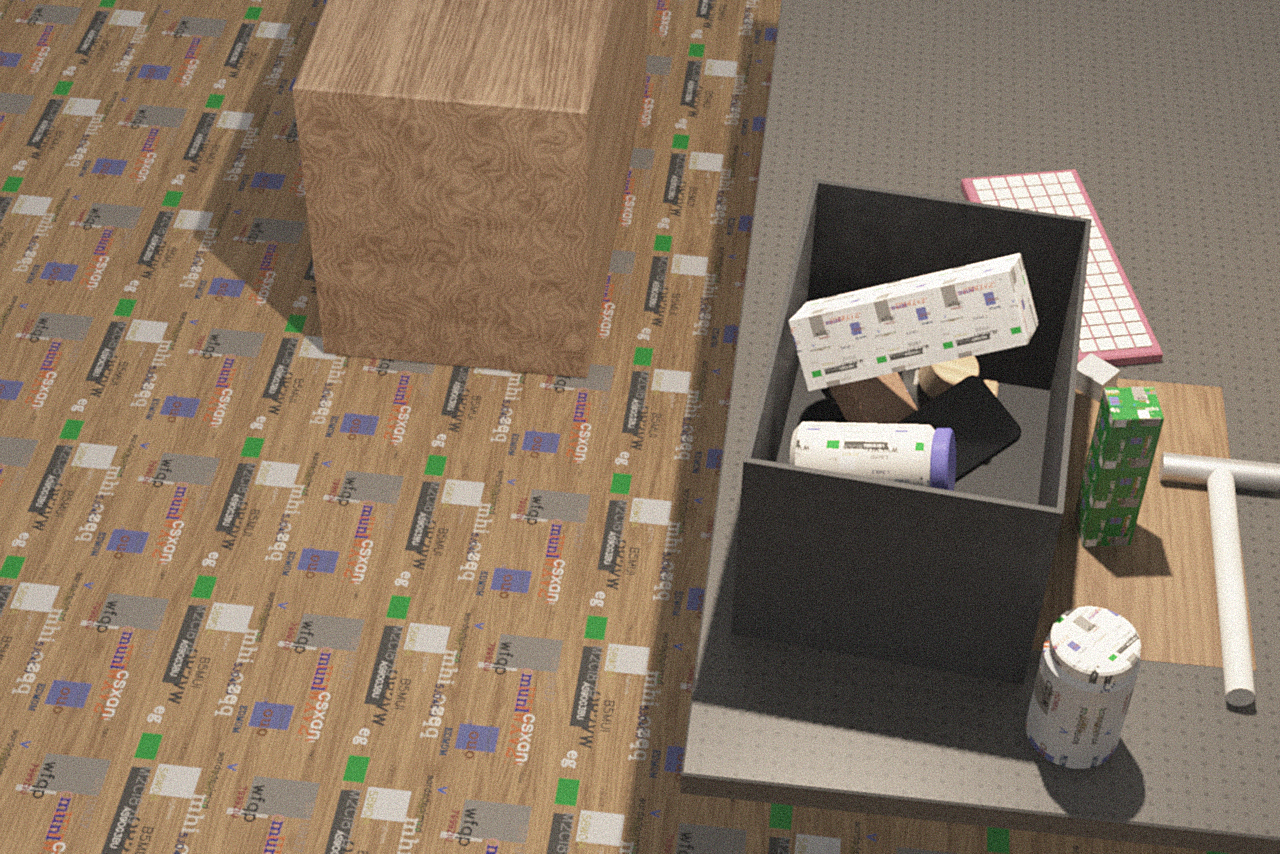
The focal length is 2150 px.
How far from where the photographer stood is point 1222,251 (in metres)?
2.294

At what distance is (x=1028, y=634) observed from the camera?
1.826 meters

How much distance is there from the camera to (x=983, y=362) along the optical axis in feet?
6.970

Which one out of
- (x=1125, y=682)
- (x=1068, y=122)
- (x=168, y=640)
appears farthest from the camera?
(x=168, y=640)

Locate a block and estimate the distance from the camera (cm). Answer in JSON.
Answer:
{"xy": [1095, 376], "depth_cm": 211.7}

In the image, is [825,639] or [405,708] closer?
[825,639]

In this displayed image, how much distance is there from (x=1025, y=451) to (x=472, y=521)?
1.132m

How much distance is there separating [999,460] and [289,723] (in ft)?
3.671

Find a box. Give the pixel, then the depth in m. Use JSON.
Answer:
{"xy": [1118, 465], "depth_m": 1.913}

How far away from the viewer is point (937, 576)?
180.0 centimetres

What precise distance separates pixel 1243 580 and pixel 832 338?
1.454ft

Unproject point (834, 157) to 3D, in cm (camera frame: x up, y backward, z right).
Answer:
(30.1, -239.8, 21.7)

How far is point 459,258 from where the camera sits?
3.088 m

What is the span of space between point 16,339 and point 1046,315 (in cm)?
180.2

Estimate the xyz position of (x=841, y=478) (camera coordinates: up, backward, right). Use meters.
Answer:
(-0.042, -1.743, 0.164)

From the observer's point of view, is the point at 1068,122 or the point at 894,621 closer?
the point at 894,621

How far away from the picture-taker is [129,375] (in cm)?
321.8

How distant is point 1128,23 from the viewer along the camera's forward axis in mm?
2594

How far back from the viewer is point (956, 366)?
6.568 feet
